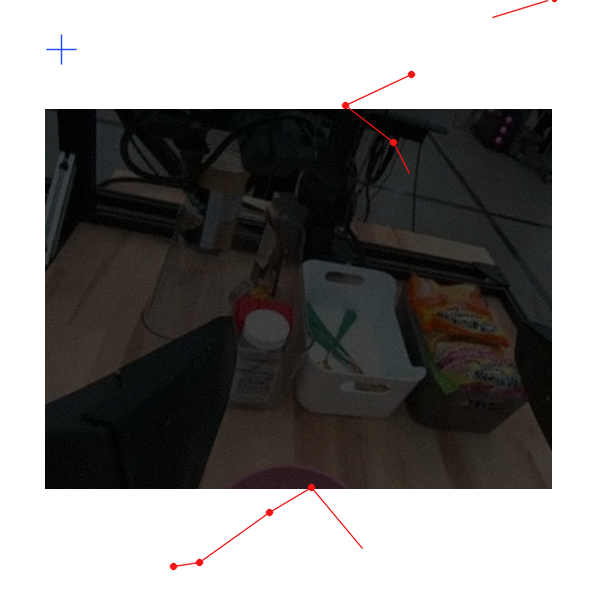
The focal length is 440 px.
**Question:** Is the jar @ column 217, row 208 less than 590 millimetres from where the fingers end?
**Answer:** Yes.

